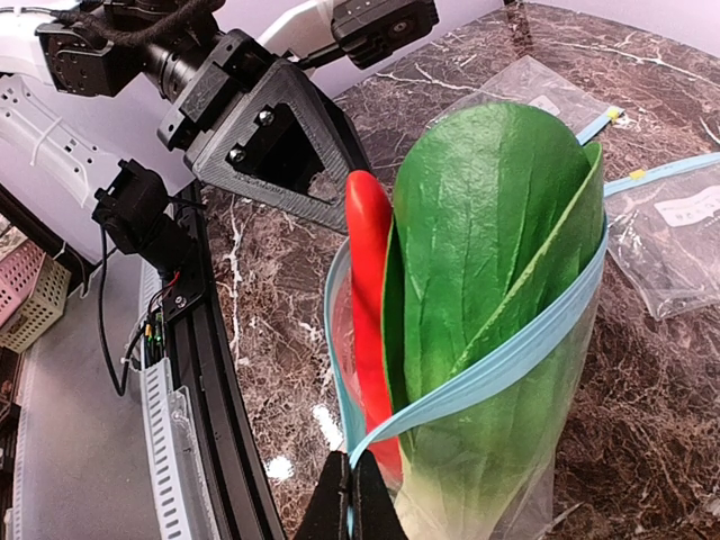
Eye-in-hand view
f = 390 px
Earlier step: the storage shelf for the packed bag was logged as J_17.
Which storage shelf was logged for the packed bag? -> The packed bag's storage shelf was logged as J_17.
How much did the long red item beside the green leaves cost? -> Can't tell from the photo.
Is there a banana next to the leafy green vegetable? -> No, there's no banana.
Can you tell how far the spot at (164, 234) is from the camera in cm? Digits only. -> 42.9
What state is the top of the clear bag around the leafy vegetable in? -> The top of the bag is open.
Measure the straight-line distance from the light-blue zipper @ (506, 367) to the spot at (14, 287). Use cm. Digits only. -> 74.4
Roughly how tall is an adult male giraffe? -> About 5 to 6 metres
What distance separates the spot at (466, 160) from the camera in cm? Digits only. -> 9.3
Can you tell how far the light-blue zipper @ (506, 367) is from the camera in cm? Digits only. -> 9.8
